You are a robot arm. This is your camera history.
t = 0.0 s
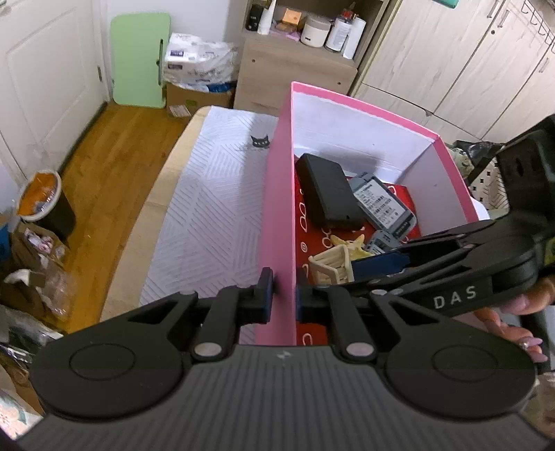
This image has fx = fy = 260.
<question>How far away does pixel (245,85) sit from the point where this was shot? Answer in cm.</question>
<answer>98.7 cm</answer>
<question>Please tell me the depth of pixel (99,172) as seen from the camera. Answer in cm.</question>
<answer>102.9 cm</answer>
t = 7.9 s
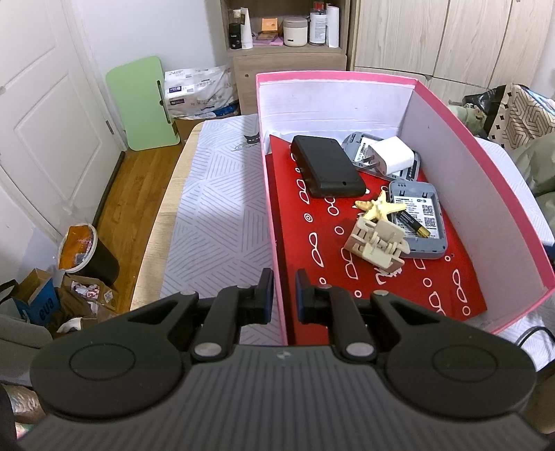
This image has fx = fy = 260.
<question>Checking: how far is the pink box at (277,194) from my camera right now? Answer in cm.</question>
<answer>25.8 cm</answer>
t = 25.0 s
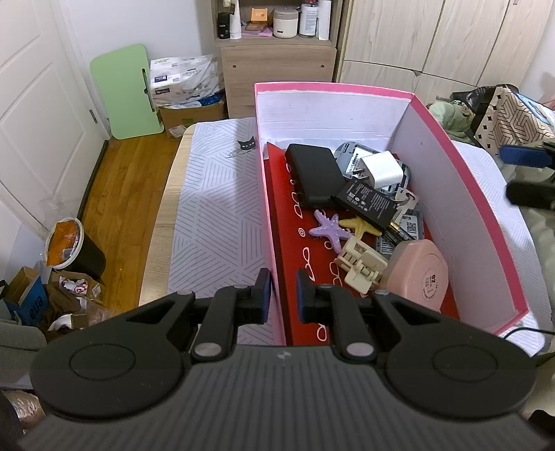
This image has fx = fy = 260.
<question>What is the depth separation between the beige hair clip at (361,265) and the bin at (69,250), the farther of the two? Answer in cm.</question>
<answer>53.3 cm</answer>
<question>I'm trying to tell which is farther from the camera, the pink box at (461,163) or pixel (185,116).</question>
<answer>pixel (185,116)</answer>
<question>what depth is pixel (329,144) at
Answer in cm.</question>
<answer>33.9 cm</answer>
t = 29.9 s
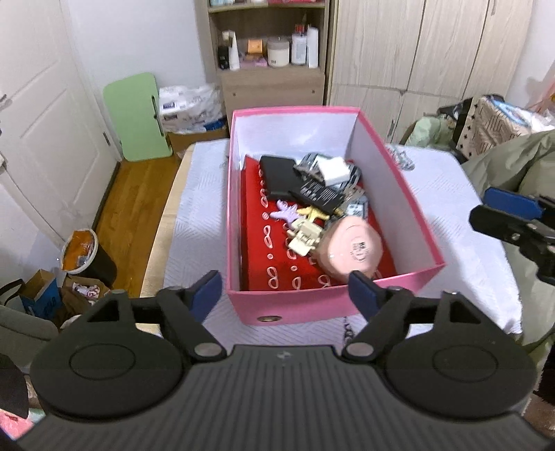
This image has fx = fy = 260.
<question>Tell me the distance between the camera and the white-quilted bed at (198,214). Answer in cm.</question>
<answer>38.0 cm</answer>
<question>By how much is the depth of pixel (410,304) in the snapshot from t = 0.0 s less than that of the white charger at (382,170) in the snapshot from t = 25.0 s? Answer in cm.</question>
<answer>21.0 cm</answer>
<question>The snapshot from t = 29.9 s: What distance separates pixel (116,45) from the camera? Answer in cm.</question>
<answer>100.0 cm</answer>
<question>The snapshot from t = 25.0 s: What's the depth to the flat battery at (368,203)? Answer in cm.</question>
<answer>27.0 cm</answer>
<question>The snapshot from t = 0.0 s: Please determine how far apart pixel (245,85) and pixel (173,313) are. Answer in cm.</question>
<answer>108.6 cm</answer>
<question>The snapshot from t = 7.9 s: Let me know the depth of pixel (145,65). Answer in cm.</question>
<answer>109.7 cm</answer>
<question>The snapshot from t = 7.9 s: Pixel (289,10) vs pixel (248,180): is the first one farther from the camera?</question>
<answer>yep</answer>
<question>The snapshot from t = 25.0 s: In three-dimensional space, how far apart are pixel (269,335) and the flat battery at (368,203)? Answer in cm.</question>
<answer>16.9 cm</answer>
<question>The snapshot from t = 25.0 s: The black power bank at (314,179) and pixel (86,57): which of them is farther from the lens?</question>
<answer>pixel (86,57)</answer>
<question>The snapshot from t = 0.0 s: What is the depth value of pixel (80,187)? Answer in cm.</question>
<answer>96.3 cm</answer>
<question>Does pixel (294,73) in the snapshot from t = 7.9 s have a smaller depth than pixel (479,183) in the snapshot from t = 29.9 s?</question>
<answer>yep</answer>
